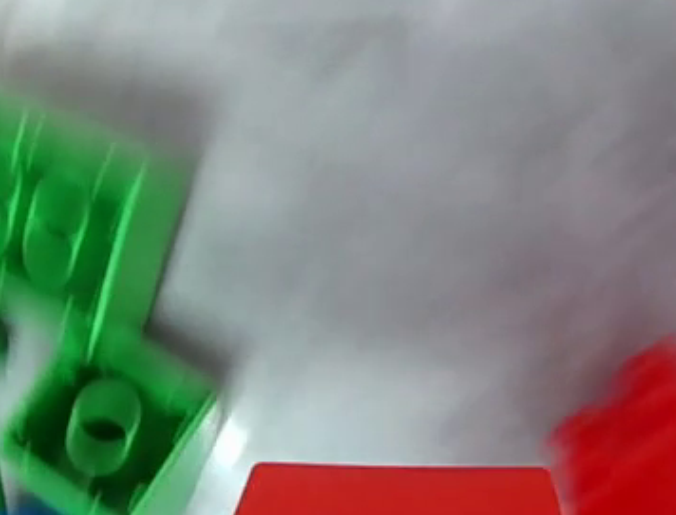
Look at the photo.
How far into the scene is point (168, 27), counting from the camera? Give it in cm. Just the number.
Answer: 15.0
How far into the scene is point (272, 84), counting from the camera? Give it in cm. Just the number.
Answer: 14.6
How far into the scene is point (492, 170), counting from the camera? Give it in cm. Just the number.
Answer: 13.6
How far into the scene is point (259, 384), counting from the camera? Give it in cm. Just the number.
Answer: 15.3
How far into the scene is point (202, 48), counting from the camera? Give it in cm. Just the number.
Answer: 14.9
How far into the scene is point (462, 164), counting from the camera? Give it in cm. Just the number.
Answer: 13.8
